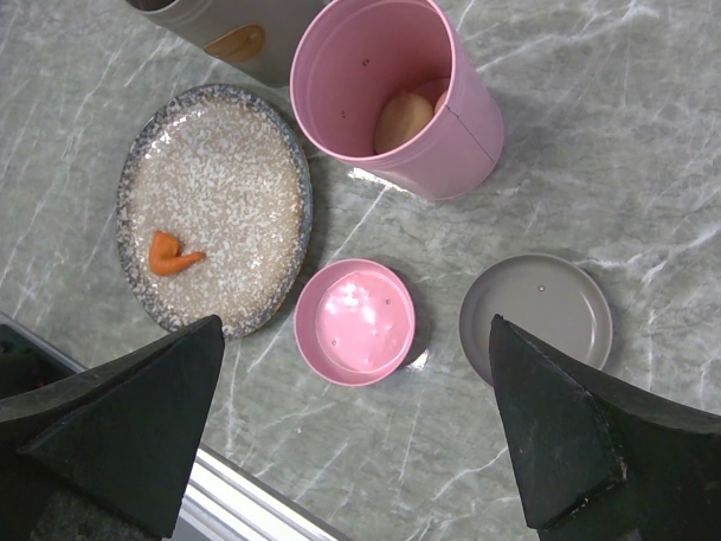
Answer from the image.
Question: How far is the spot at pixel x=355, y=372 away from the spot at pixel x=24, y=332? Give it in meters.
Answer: 0.545 meters

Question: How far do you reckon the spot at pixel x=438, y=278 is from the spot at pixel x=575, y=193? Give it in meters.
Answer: 0.130 meters

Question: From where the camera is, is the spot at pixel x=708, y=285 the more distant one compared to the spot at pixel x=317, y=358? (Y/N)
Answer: N

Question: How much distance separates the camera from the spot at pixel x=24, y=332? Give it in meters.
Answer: 0.678 meters

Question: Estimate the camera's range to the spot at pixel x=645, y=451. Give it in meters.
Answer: 0.063 meters

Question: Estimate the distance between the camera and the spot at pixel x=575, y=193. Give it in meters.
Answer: 0.361 meters

